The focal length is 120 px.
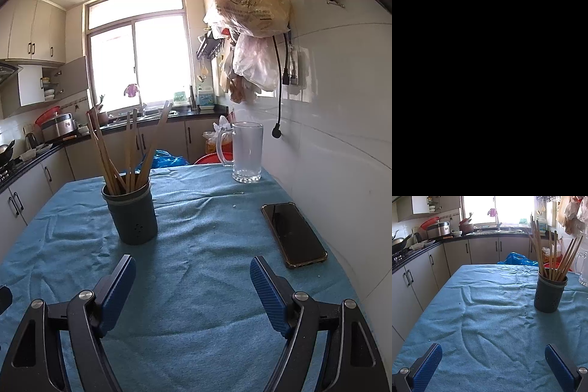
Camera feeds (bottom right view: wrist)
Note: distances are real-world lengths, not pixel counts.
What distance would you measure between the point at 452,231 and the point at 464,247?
61.9 centimetres

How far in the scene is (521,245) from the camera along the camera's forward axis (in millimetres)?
1348

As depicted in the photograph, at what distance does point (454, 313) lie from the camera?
0.33m

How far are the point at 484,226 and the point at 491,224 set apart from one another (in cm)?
12.4

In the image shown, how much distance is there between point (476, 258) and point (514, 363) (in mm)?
1472

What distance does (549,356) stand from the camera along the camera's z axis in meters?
0.09

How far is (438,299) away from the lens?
1.286ft

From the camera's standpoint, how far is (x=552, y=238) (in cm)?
123.8

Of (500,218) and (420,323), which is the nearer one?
(420,323)

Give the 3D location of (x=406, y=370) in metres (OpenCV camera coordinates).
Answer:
(-0.061, 0.052, 0.059)

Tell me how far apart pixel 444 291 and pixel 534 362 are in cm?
37.5

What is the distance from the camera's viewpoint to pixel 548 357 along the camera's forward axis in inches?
3.65

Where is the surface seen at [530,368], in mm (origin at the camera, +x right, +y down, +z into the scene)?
(76, 138, 188)

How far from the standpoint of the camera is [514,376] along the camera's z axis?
0.18 metres

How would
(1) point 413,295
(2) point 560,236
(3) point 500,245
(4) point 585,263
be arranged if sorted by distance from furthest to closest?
(3) point 500,245, (2) point 560,236, (1) point 413,295, (4) point 585,263

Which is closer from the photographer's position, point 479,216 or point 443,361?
point 443,361

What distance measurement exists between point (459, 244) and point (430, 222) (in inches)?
27.29

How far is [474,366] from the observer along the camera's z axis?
20.0cm

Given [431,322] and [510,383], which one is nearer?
[510,383]

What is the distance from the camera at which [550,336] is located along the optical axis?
245mm

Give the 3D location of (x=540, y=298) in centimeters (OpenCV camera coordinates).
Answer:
(13.3, 0.8, 30.0)

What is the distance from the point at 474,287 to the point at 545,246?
125.5 cm

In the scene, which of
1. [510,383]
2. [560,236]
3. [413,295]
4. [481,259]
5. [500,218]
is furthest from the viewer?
[500,218]
